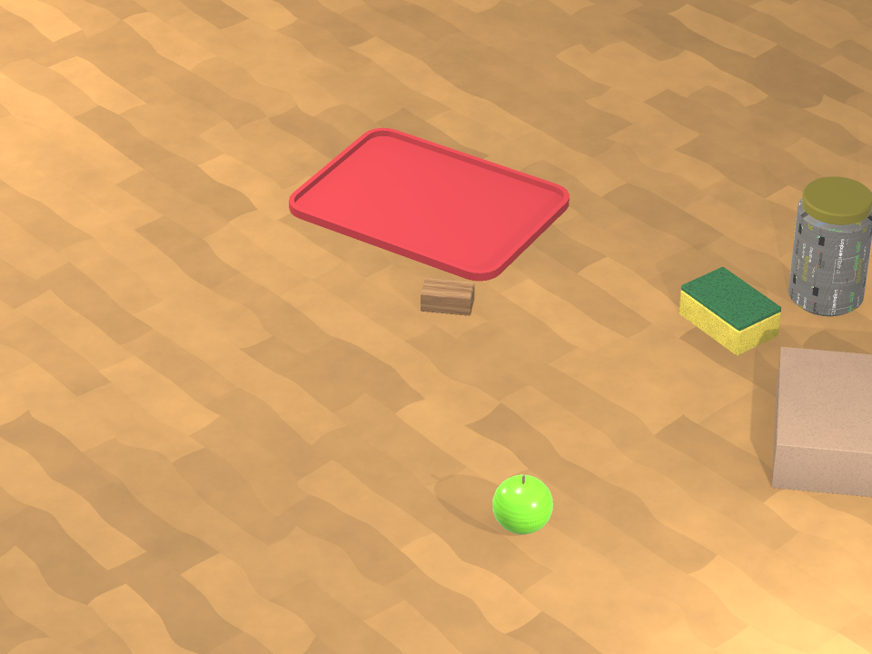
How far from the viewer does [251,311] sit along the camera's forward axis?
9.310 ft

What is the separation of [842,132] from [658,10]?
37.2 cm

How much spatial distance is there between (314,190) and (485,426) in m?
0.493

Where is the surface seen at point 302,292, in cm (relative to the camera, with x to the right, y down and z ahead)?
(-15.3, -4.0, 286.8)

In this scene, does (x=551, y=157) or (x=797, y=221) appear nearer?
(x=797, y=221)

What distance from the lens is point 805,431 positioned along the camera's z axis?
8.452 ft

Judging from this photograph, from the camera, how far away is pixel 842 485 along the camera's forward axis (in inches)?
101.56

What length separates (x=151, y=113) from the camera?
3.177m

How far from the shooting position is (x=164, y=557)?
250.3cm

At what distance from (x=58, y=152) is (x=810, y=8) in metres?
1.048

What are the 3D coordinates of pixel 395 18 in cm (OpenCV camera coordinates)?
(-5.5, -41.7, 337.4)

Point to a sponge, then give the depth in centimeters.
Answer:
(729, 311), 277.5 centimeters

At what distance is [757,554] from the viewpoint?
2512 mm

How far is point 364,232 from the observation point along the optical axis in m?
2.945

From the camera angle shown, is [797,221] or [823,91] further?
[823,91]

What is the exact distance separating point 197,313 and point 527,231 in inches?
16.27

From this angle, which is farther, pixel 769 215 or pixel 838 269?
pixel 769 215

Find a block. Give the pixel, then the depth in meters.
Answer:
(447, 296), 2.821 meters

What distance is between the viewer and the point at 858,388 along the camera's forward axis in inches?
103.75
